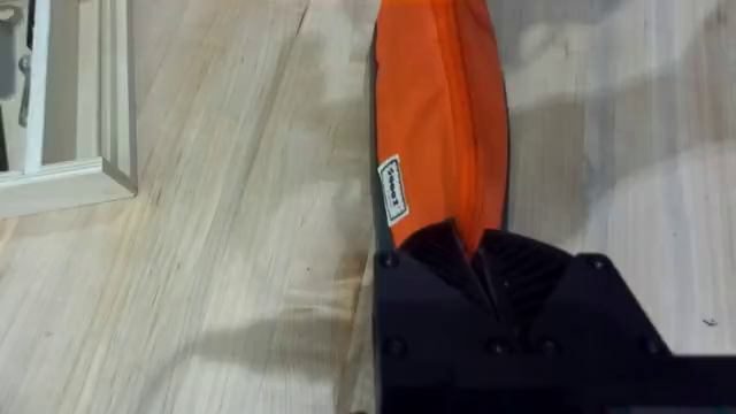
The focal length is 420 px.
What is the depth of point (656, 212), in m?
0.29
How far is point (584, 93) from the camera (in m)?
0.32
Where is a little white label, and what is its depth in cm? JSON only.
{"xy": [389, 170], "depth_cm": 23.1}
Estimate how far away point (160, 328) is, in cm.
25.7
